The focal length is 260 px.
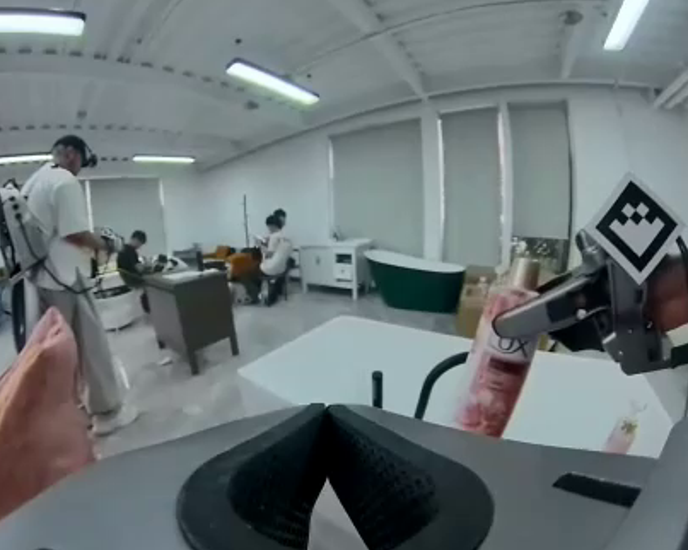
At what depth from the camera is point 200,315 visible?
6.223 feet

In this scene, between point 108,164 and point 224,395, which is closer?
point 224,395

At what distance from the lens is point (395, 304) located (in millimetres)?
3424

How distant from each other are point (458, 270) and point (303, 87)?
2.822m

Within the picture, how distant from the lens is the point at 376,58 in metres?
2.546

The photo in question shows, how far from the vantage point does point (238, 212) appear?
19.269 feet

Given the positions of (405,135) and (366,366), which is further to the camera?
(405,135)

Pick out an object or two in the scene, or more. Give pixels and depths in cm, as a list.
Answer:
- bottle (495, 366): 24.5 cm
- bathtub (413, 286): 316.9 cm

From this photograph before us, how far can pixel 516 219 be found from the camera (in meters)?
3.123

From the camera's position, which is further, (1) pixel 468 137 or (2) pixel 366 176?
(2) pixel 366 176

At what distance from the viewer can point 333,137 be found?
433.1 centimetres

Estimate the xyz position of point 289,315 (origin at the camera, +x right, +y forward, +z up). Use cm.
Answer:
(-71.3, 329.3, -52.9)

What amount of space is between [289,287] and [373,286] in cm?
151.4

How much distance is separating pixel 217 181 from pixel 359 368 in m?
6.656

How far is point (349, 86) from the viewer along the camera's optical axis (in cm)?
323.2

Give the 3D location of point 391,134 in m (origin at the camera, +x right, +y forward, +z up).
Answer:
(0.783, 3.801, 2.233)

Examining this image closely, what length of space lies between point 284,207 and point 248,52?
3110mm

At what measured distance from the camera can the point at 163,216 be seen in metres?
5.258
